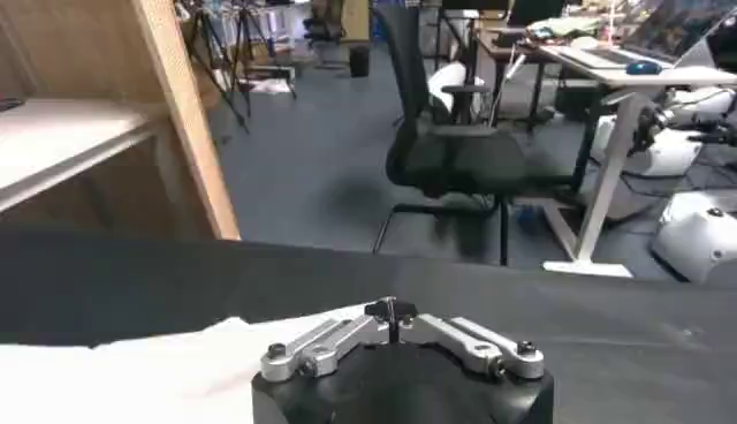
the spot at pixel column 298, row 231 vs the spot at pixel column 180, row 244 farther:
The spot at pixel column 298, row 231.
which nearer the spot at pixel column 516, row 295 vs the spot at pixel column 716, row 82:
The spot at pixel column 516, row 295.
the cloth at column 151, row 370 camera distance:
29.0 centimetres.
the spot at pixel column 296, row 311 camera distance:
35.6 centimetres.
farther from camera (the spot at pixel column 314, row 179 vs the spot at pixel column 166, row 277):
The spot at pixel column 314, row 179.
